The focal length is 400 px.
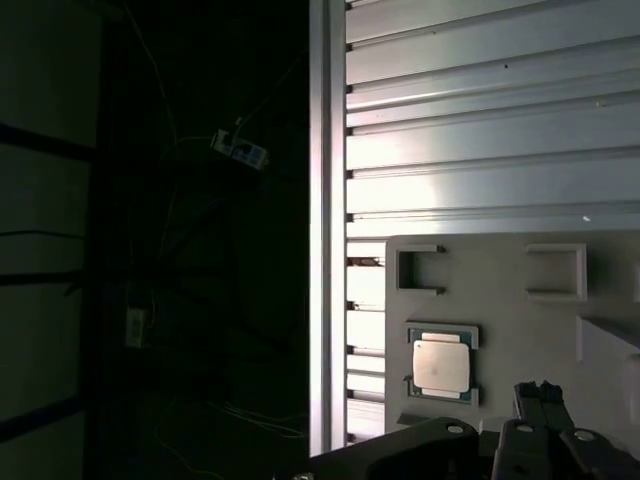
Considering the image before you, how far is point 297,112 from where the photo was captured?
51.05 inches

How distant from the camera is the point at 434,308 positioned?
299 millimetres

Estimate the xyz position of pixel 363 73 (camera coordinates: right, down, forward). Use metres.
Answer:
(0.038, -0.146, 0.331)

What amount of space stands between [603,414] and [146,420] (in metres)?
1.53

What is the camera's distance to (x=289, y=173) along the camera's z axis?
1303 millimetres

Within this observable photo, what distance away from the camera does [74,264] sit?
157.5 cm

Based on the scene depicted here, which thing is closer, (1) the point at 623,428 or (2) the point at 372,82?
(1) the point at 623,428

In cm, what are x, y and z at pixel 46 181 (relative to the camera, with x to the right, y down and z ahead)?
(-100.8, -24.6, 145.6)

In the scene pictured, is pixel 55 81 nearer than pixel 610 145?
No

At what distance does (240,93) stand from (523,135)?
123.7cm

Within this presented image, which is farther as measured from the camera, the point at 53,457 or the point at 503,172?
the point at 53,457

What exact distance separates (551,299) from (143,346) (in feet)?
4.87

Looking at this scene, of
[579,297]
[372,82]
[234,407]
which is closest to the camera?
[579,297]

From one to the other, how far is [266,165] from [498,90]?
1.09 m

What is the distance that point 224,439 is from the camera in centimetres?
133.6

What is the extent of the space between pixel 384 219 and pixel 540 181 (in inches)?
4.58

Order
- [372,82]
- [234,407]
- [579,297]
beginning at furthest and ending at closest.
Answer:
[234,407] → [372,82] → [579,297]

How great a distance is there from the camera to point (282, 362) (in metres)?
1.28

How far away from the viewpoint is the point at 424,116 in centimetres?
31.4

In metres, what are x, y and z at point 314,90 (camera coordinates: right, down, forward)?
(-0.003, -0.136, 0.341)

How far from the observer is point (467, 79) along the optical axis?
1.000 feet

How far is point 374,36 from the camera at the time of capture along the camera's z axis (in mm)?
330

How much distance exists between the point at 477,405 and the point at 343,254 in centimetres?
15.0
